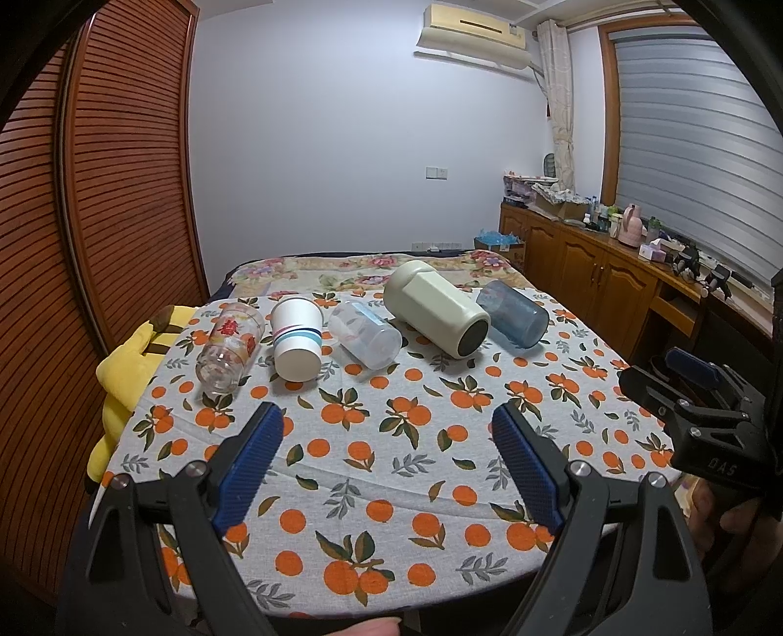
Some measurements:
The longer of the white paper cup and the cream faceted tumbler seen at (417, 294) in real life is the cream faceted tumbler.
The side of the image the cream faceted tumbler must move toward to reach the white paper cup is the left.
